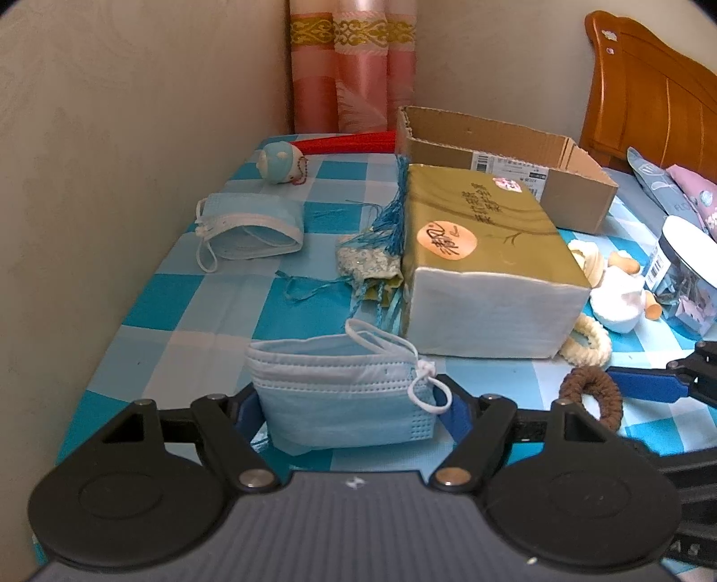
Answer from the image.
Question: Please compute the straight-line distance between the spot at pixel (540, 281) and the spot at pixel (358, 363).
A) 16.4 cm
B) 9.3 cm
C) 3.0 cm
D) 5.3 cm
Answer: B

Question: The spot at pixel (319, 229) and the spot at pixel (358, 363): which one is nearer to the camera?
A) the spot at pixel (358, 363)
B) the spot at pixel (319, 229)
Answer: A

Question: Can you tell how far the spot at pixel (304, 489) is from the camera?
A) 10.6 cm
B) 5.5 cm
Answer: B

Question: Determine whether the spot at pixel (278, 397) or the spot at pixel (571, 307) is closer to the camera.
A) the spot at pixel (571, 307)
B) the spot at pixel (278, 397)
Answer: B

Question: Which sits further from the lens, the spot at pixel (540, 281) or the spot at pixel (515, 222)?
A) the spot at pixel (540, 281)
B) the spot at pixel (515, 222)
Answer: B

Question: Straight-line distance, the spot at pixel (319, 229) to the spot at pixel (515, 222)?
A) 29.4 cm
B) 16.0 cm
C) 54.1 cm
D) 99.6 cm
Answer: B

